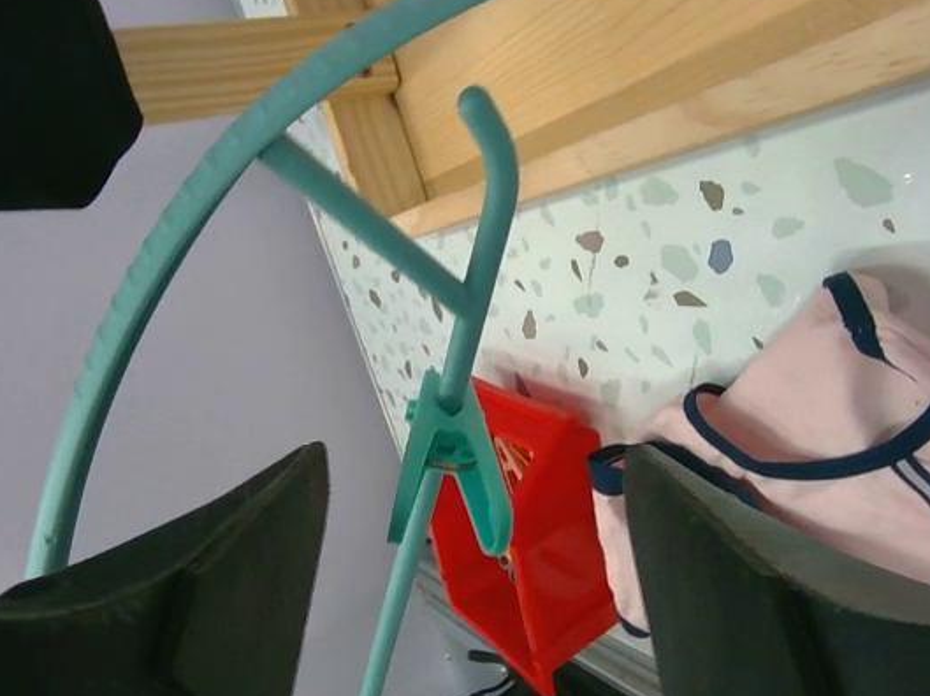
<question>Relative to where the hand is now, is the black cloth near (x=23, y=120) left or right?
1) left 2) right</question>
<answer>1</answer>
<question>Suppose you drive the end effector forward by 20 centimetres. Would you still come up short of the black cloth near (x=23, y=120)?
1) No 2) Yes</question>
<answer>1</answer>
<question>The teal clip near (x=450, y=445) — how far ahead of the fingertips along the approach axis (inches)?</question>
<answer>0.2 inches.</answer>
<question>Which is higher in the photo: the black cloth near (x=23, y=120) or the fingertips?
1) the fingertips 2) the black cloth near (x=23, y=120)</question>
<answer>2</answer>
